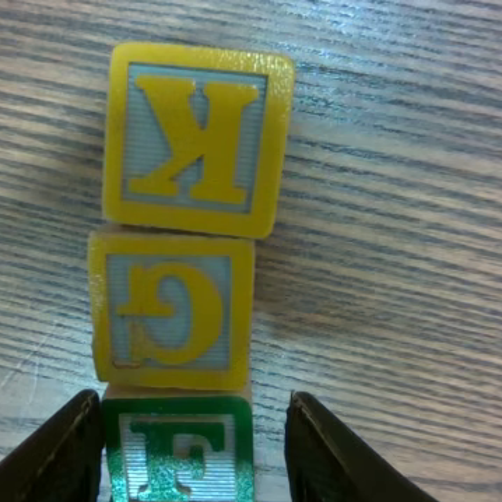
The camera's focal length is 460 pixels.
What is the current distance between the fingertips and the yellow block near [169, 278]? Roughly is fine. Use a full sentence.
Distance from the claw tips to the yellow block near [169, 278] is estimated at 3 cm.

